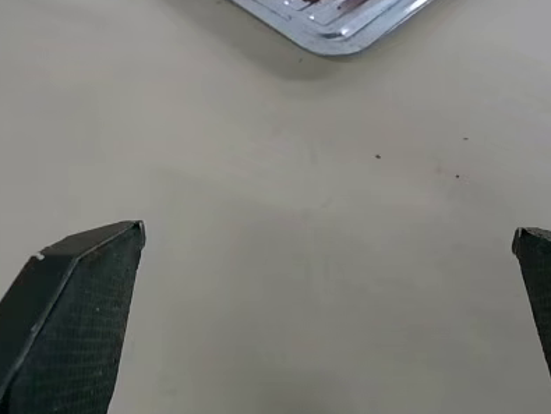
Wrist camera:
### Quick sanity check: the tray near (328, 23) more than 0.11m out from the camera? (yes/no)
Yes.

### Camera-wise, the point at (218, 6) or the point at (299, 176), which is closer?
The point at (299, 176).

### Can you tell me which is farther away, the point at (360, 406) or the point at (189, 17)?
The point at (189, 17).

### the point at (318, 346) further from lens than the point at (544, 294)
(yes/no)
Yes.

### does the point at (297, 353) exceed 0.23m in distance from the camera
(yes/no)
No.

